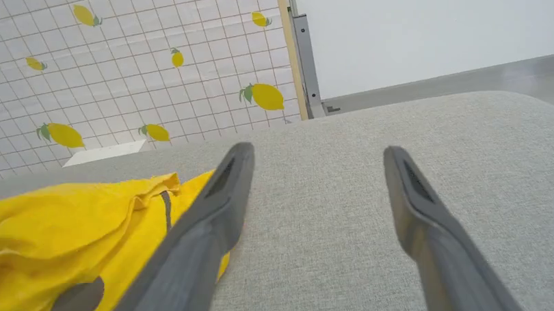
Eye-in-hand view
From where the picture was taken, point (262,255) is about 26.7 cm away.
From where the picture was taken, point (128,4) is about 81.3 cm away.
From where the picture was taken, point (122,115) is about 97.6 cm away.
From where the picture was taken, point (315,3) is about 97.4 cm away.
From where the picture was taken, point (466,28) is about 100.9 cm away.
